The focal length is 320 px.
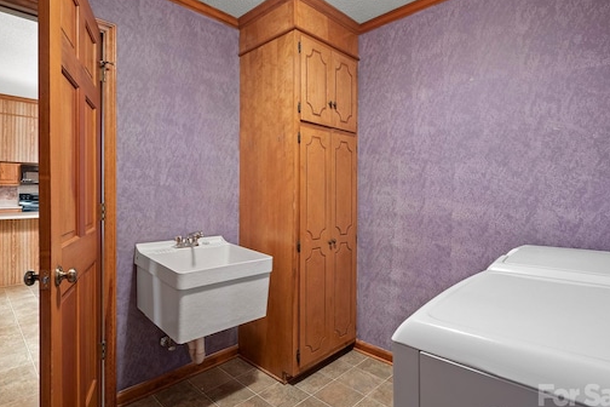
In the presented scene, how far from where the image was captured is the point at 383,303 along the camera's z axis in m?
2.43

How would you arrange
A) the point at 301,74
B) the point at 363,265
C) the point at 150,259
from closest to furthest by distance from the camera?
1. the point at 150,259
2. the point at 301,74
3. the point at 363,265

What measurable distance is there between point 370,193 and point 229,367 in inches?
63.9

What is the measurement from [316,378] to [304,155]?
1.47 m

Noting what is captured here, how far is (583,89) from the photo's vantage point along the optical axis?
67.5 inches

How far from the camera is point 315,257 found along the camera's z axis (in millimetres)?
2188

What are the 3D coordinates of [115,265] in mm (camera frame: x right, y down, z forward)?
(-1090, 356, 1749)

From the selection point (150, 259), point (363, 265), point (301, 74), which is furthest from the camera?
point (363, 265)

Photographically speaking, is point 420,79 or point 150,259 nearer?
point 150,259

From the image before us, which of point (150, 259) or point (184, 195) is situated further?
point (184, 195)

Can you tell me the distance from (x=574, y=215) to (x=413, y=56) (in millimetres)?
1322

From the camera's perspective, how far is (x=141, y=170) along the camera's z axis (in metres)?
1.84

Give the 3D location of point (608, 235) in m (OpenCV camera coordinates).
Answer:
(1.44, 0.15, 1.68)

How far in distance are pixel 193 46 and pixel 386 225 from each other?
6.02ft

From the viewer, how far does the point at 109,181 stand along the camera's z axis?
5.52ft

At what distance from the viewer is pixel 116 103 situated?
171 centimetres

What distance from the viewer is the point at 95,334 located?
1609 mm

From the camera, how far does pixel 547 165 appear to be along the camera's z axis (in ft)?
5.94

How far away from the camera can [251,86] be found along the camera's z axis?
2263 millimetres

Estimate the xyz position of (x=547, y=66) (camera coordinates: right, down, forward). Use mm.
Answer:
(1261, -725, 1795)

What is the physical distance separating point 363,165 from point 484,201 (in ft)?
2.76

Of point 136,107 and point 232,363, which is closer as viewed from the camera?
point 136,107

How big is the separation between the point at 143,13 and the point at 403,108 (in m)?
1.78
